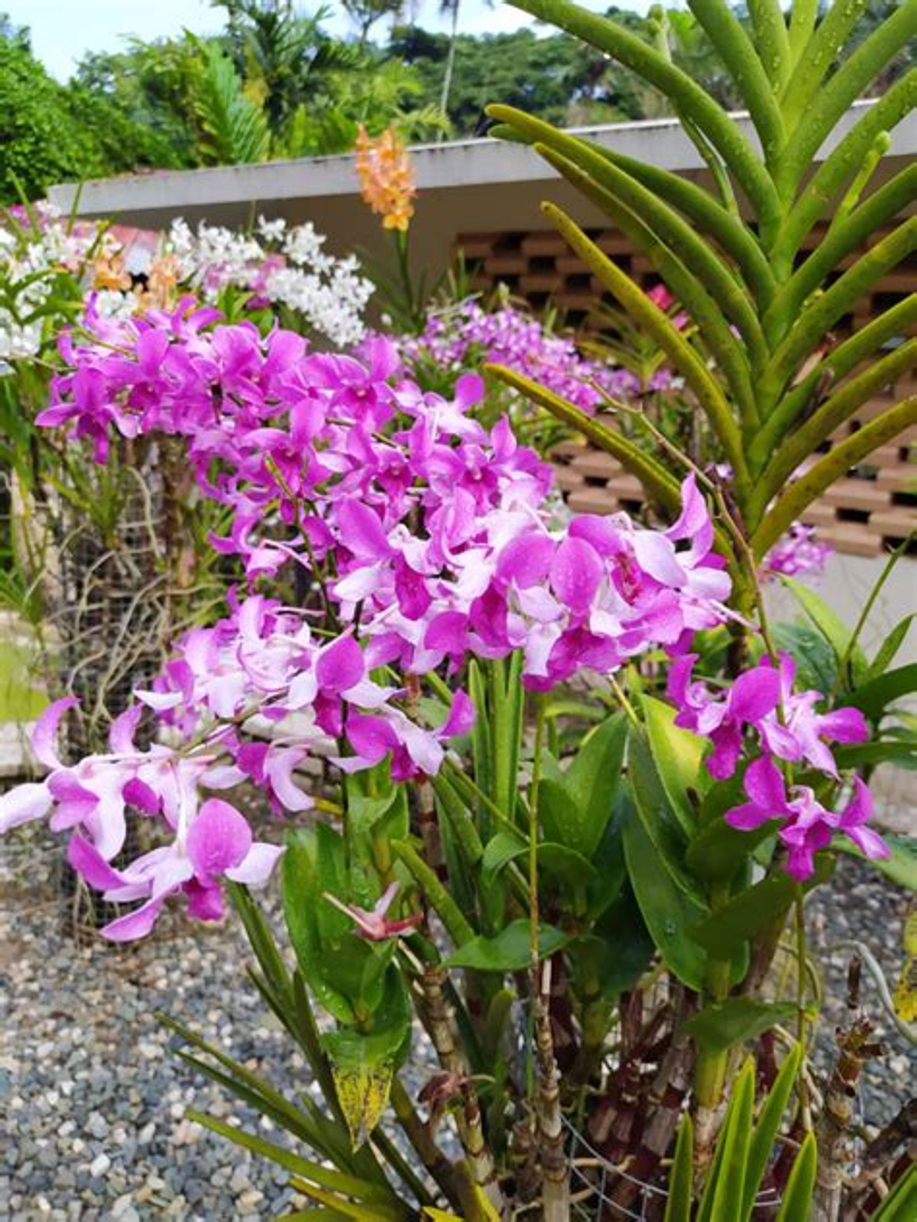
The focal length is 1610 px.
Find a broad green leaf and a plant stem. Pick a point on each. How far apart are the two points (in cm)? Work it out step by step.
Broad green leaf: at (664, 905), depth ≈ 110.7 cm
Plant stem: at (710, 1058), depth ≈ 110.2 cm
Gap across the image ≈ 10.8 cm
Depth gap = 110.7 − 110.2 = 0.5 cm
Straight-line distance = √(gap across the image² + depth gap²) = √(10.8² + 0.5²) = 10.8 cm
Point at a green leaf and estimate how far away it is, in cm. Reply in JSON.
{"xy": [296, 1163], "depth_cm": 120.1}
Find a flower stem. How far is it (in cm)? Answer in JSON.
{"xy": [801, 1004], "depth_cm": 105.0}
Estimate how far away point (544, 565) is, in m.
0.848
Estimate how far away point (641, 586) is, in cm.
85.9
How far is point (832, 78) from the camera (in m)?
1.138
